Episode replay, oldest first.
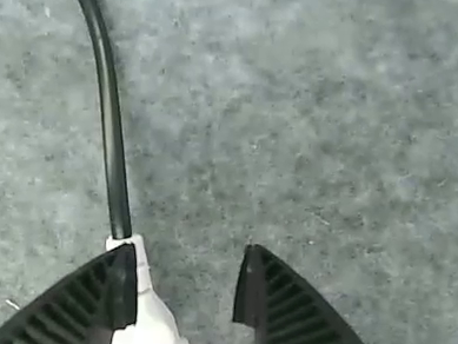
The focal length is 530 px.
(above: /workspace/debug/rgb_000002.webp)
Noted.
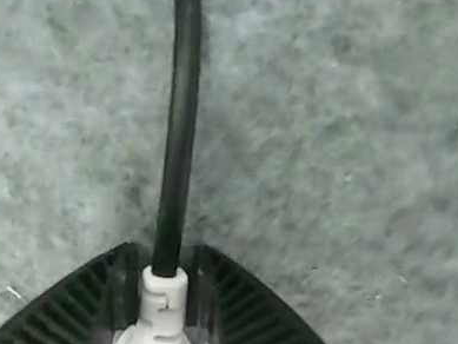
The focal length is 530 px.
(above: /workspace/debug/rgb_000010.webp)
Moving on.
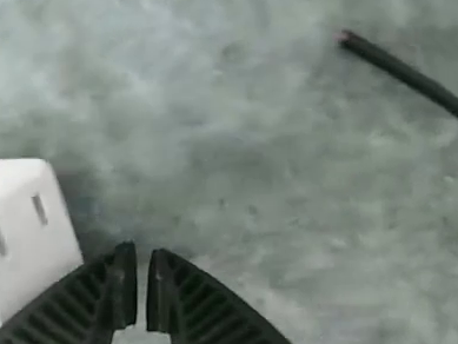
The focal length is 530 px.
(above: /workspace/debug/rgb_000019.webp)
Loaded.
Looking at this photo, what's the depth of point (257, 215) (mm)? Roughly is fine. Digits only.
124

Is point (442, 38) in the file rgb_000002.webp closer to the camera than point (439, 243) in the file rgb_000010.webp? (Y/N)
N

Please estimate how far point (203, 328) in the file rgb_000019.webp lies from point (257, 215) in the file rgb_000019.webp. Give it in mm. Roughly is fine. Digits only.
33

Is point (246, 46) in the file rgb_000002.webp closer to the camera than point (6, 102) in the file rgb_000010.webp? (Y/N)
N

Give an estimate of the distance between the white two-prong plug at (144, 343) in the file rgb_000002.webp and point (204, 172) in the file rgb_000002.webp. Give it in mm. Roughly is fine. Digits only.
48

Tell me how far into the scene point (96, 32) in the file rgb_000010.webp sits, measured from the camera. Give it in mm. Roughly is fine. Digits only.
101

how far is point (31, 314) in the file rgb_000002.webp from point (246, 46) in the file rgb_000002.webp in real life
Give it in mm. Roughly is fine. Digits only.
88

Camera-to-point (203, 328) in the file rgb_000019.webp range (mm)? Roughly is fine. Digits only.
101

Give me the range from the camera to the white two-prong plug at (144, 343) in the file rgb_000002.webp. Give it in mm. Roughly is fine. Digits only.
138

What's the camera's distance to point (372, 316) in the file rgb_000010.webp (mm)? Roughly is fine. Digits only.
130

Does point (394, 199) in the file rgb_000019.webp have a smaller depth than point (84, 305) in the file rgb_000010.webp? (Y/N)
N

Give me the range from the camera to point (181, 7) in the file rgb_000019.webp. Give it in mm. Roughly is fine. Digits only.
111

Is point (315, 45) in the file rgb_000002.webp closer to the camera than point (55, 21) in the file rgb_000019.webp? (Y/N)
N

